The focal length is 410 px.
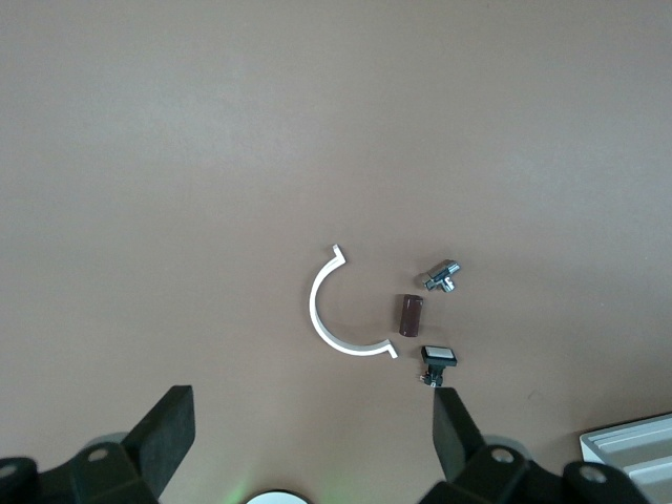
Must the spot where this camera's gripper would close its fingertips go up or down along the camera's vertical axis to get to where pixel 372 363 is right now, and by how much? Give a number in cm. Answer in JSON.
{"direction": "down", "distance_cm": 11.3}

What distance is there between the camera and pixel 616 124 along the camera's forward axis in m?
0.60

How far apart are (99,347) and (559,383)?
2.502ft

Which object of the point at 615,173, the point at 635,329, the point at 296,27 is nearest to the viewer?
the point at 296,27

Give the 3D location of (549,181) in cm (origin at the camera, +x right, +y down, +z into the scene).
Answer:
(31.9, -11.4, 61.3)

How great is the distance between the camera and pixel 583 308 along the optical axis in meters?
0.65

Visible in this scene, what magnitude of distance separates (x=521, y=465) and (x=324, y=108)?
1.853 feet

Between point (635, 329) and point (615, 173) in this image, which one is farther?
point (635, 329)

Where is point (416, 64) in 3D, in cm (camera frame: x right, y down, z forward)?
(11.1, -27.6, 58.2)

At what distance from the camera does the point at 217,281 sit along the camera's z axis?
640mm

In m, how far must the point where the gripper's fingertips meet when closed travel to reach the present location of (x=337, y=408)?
0.55

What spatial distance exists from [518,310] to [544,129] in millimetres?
280

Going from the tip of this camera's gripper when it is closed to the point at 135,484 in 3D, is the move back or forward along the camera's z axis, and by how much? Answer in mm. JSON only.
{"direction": "back", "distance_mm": 76}

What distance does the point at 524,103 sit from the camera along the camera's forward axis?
1.942ft

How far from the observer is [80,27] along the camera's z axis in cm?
57.2

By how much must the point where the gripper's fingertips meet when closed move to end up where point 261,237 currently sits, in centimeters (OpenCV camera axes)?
(-10.9, -9.1, 46.4)

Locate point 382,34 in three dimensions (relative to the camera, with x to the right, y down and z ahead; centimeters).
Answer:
(6.2, -31.6, 57.5)

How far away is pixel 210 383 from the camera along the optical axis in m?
0.67

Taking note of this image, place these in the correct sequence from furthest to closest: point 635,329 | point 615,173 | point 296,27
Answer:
point 635,329
point 615,173
point 296,27

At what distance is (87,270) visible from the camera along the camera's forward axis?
0.64 meters

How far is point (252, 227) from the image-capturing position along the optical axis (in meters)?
0.62

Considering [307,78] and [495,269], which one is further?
[495,269]

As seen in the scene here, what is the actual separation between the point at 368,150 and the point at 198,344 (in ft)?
1.34

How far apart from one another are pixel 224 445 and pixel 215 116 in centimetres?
54.0

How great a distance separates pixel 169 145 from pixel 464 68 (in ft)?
1.46

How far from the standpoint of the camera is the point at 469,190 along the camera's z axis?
0.61 m

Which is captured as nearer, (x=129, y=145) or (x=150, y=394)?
(x=129, y=145)
